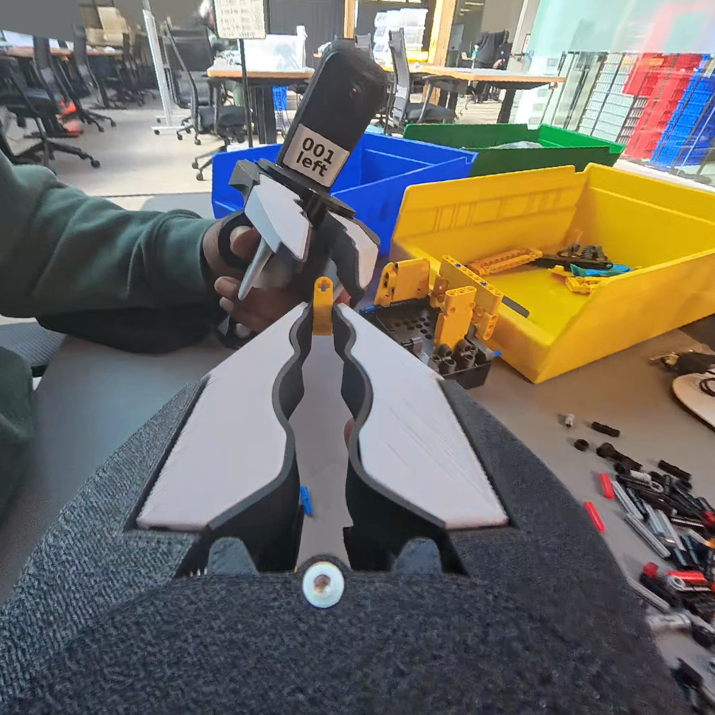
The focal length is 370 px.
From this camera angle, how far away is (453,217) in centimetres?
41.8

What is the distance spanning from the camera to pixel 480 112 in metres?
4.623

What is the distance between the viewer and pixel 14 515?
0.198 meters

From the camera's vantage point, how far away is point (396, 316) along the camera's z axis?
334 millimetres

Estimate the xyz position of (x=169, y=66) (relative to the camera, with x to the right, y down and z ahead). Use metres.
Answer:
(-1.819, -2.817, 3.331)

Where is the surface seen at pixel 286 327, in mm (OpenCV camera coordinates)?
(-23, -10, 114)

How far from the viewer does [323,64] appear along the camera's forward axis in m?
0.214

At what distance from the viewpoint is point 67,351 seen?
30.1cm

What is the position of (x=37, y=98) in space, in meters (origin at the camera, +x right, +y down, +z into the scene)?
(-2.515, -2.038, 2.634)

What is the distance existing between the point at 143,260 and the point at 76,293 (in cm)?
7.3

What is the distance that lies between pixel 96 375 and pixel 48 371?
41mm

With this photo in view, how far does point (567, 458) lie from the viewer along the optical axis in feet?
0.859

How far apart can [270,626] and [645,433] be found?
1.047 ft

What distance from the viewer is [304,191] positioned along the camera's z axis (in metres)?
0.226

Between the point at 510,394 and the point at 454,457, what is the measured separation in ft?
0.809

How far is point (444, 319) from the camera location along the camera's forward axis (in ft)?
0.876

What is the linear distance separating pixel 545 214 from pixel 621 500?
1.226ft
